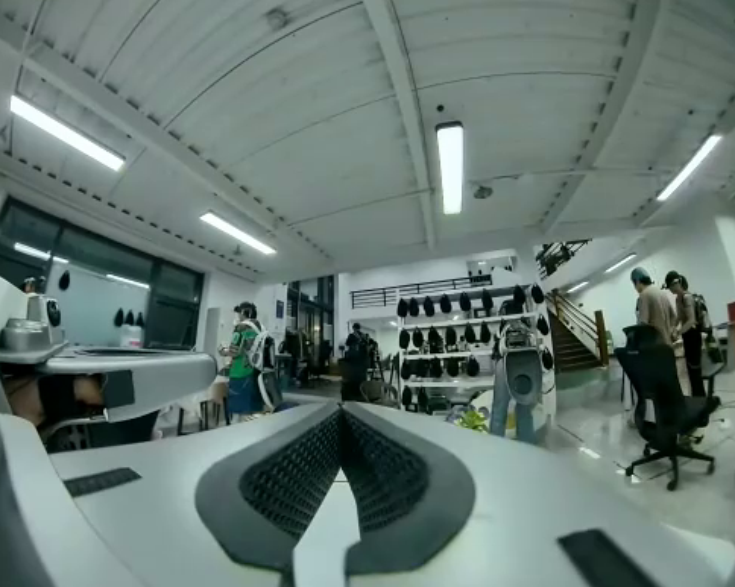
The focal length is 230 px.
Is the distance from the camera to the spot at pixel (214, 156) greater than the distance to the spot at pixel (494, 243)? Yes or no?
No.

What's the distance to the spot at pixel (178, 173) from the camera position, in metres?
1.81 metres.

does the spot at pixel (264, 197) sit closer to the lens than the spot at pixel (533, 272) does
Yes or no?
Yes.

Depth estimate for the spot at pixel (204, 311), please. I need it in metres.
3.55 metres.

distance camera the spot at pixel (526, 273)
I need it in metres.
3.21 metres.

Work out how far the spot at pixel (178, 173) is from the spot at pixel (533, 272). I need it in metres.
4.83 metres.

What's the spatial distance between the spot at pixel (494, 243) and the spot at pixel (214, 156), in metres?
3.98 metres.

